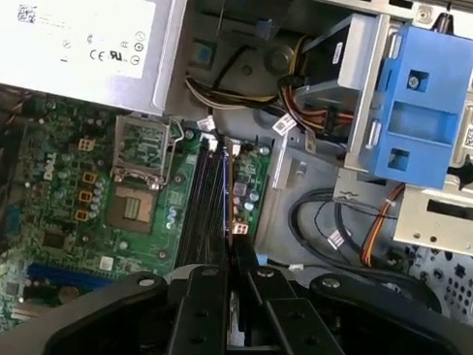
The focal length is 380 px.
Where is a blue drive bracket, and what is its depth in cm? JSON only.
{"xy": [422, 87], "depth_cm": 20.6}
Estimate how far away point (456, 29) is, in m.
0.205
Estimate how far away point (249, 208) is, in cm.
35.6
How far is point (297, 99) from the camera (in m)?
0.324
